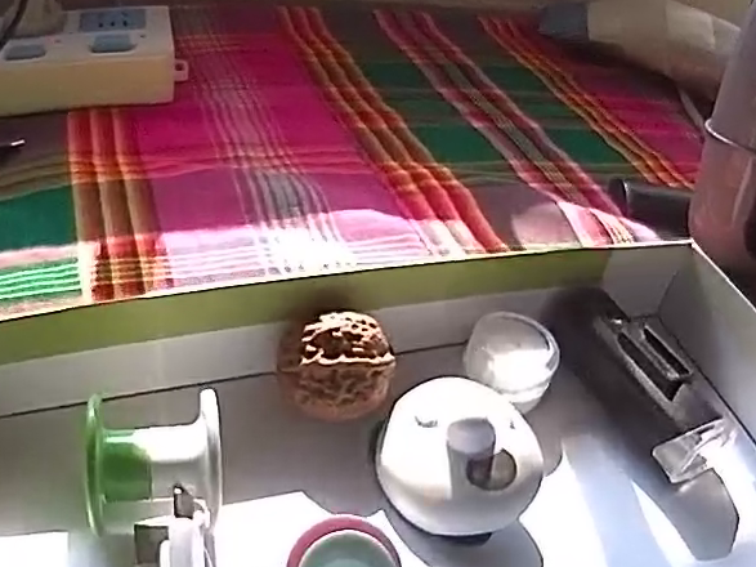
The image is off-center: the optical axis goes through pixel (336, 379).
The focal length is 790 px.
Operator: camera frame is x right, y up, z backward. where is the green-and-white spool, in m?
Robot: (-0.043, -0.016, -0.173)
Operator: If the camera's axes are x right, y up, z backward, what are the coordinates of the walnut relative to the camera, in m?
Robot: (-0.001, 0.008, -0.205)
